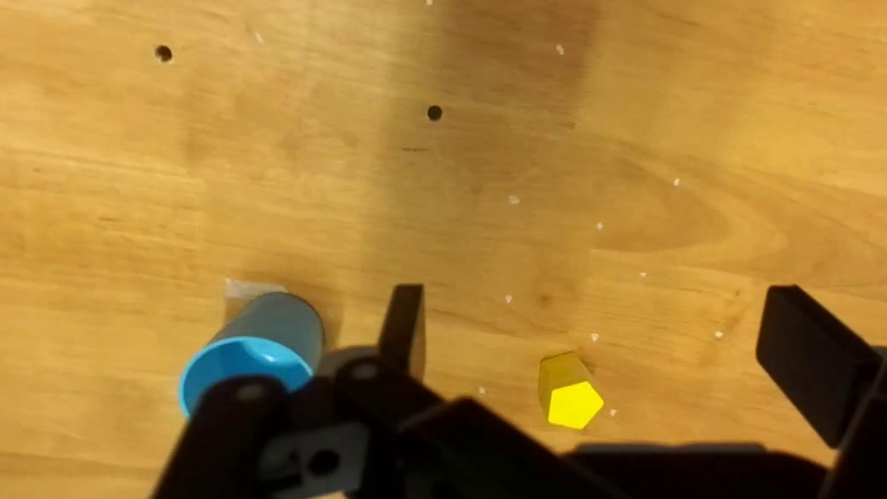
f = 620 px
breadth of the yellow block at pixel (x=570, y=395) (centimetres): 4.3
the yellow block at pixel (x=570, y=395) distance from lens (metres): 0.449
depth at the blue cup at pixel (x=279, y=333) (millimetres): 371
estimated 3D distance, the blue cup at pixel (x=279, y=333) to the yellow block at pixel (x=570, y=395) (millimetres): 207
